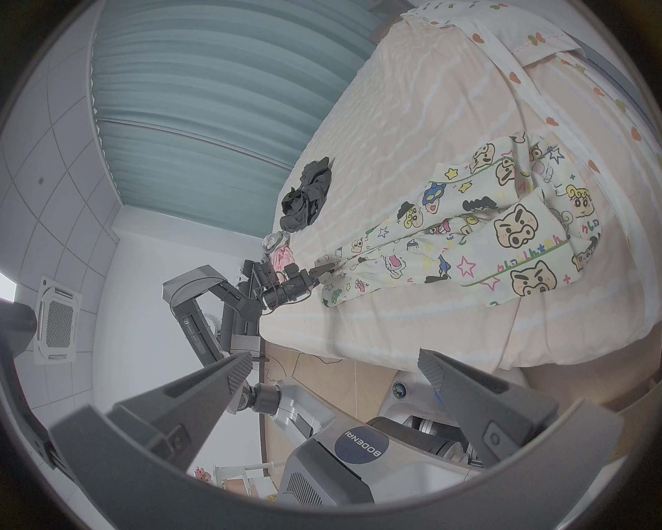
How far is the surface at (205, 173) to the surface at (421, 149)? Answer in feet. About 7.5 feet, straight-line.
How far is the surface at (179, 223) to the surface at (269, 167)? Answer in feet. About 6.2 feet, straight-line.
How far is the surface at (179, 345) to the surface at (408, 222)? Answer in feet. About 10.3 feet, straight-line.
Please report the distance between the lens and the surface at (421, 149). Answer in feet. About 1.0 feet.
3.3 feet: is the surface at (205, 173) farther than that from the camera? yes
